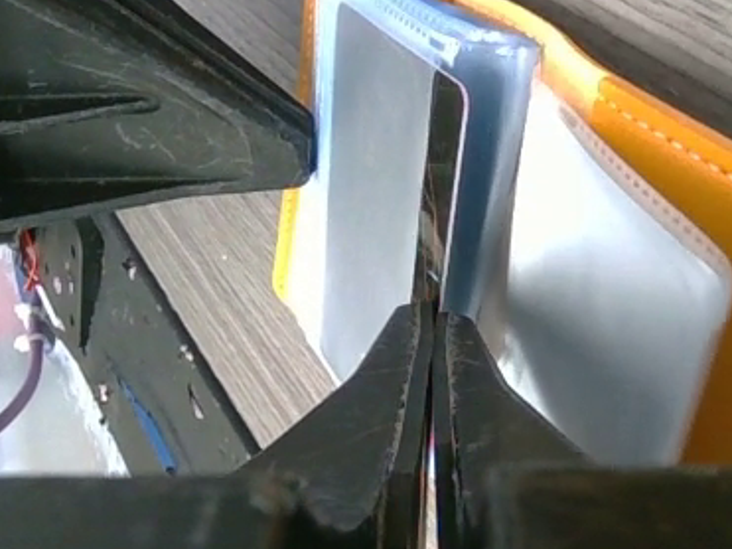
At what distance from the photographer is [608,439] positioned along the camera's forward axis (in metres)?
0.121

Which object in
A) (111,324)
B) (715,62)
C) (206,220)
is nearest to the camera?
(715,62)

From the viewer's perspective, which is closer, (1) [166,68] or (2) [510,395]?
(2) [510,395]

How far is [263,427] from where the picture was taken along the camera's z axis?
273mm

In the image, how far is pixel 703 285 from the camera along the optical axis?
0.103 metres

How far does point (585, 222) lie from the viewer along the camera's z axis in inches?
4.80

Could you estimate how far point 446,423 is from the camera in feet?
0.317

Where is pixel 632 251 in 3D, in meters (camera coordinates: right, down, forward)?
(0.036, -0.003, 0.113)

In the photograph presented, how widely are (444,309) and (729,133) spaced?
0.180 feet

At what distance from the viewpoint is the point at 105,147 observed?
0.192 meters

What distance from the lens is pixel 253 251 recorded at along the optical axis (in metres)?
0.255

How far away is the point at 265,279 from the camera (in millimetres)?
252

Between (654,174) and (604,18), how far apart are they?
0.029 m

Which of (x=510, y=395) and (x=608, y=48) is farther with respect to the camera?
(x=608, y=48)

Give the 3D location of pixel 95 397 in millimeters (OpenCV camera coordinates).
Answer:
(-126, 58, 419)

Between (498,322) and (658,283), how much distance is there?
3.9 cm

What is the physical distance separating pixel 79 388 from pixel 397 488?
1.304 ft

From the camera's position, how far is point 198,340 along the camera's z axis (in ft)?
1.011

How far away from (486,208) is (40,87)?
102 mm

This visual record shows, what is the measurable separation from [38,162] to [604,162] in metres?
0.132

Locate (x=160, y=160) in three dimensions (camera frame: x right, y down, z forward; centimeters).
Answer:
(-4.5, -2.5, 19.3)

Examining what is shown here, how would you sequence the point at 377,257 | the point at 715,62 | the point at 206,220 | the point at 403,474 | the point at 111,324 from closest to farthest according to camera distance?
the point at 403,474 → the point at 715,62 → the point at 377,257 → the point at 206,220 → the point at 111,324

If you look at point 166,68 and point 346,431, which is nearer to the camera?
point 346,431
